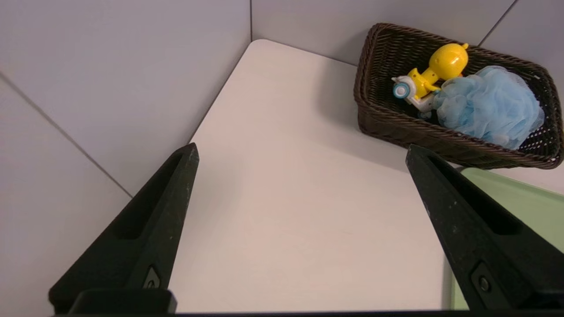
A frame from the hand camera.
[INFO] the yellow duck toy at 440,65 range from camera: 45.1 centimetres
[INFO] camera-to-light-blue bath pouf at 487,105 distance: 39.1 centimetres
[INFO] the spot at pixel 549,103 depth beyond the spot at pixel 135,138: 8.3 centimetres
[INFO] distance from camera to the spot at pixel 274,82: 54.3 centimetres
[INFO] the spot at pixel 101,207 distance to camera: 32.4 centimetres
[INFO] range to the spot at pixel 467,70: 48.7 centimetres
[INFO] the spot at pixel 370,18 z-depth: 49.0 centimetres
